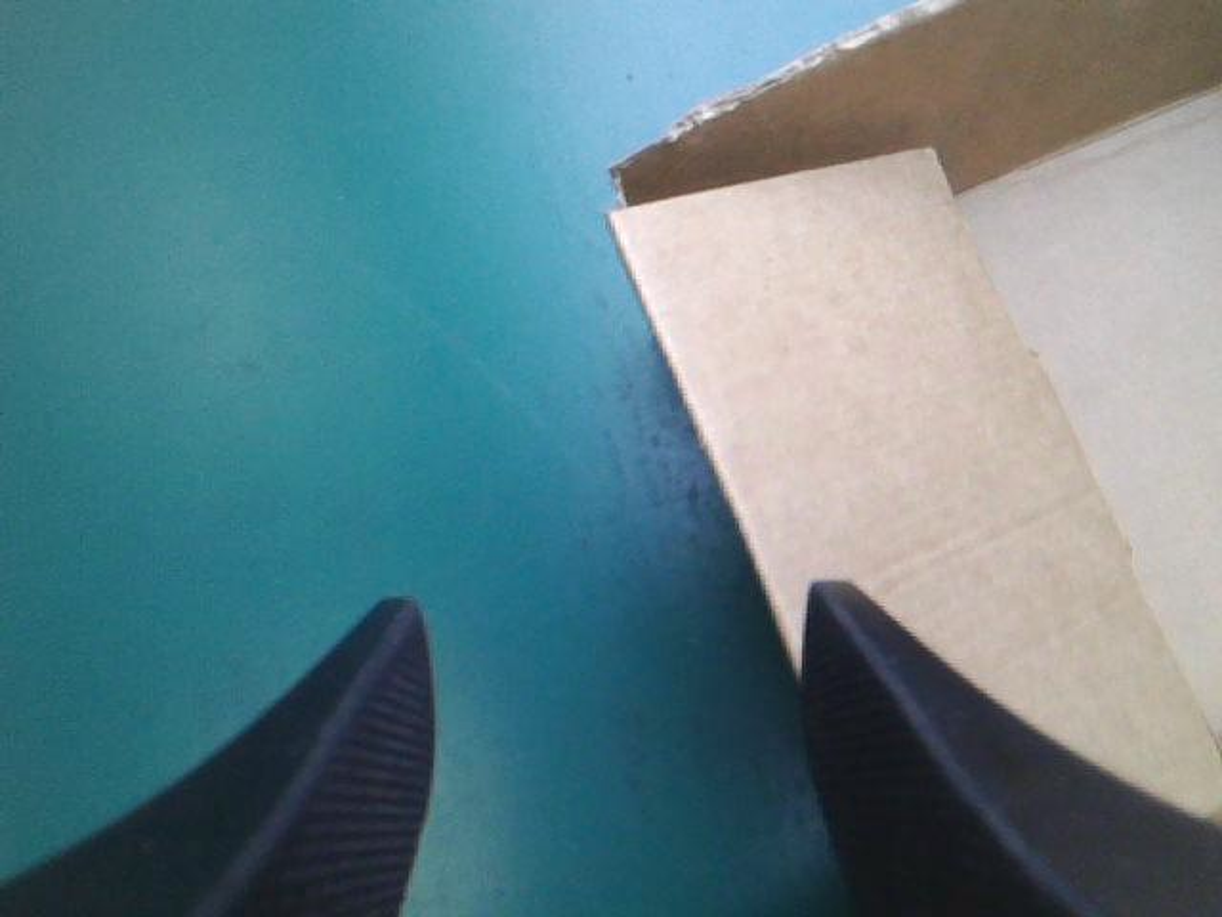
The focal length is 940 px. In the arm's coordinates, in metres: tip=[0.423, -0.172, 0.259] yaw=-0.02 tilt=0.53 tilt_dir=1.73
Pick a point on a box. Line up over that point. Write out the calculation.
Box: pixel (1028, 134)
Spot straight below the gripper: (672, 597)
Offset right in the picture ≈ 0.105 m
Offset up in the picture ≈ 0.126 m
Picture right, in the arm's axes = (cos(yaw), sin(yaw)) = (cos(-0.02), sin(-0.02)) = (1.000, -0.020)
Picture up, in the arm's axes = (-sin(yaw), cos(yaw)) = (0.020, 1.000)
Move = offset right * picture right + offset up * picture up = 0.105 * (1.000, -0.020) + 0.126 * (0.020, 1.000) = (0.108, 0.124) m
Goal = tip + move = (0.423, -0.172) + (0.108, 0.124) = (0.531, -0.048) m
Length of the move = sqrt(0.108^2 + 0.124^2) = 0.164 m
Lined up before moving (within 0.02 m)? 0.164 >= 0.02, so no
